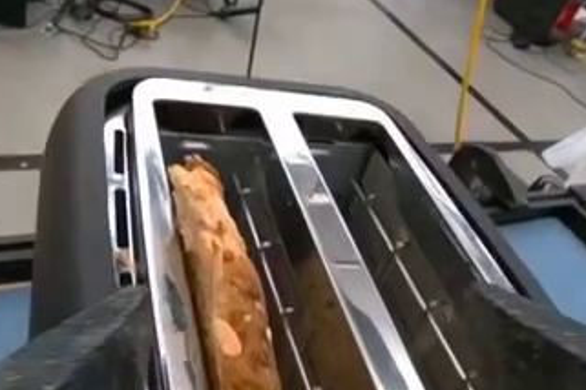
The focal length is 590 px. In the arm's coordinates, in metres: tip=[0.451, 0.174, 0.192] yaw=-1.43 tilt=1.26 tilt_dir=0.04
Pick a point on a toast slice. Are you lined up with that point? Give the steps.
Toast slice: at (223, 319)
Where the gripper would land if lowered straight down: (288, 356)
Error right in the image ≈ -0.014 m
Error up in the image ≈ 0.004 m
Image right, in the arm's axes = (cos(yaw), sin(yaw)) = (cos(-1.43), sin(-1.43)) = (0.140, -0.990)
Image up, in the arm's axes = (-sin(yaw), cos(yaw)) = (0.990, 0.140)
Move = error right × image right + error up × image up = -0.014 × (0.140, -0.990) + 0.004 × (0.990, 0.140) = (0.002, 0.014) m
Goal = tip + move = (0.451, 0.174) + (0.002, 0.014) = (0.453, 0.188) m
Length of the move = √(0.002² + 0.014²) = 0.014 m
Lined up (within 0.02 m)? 0.014 < 0.02, so yes
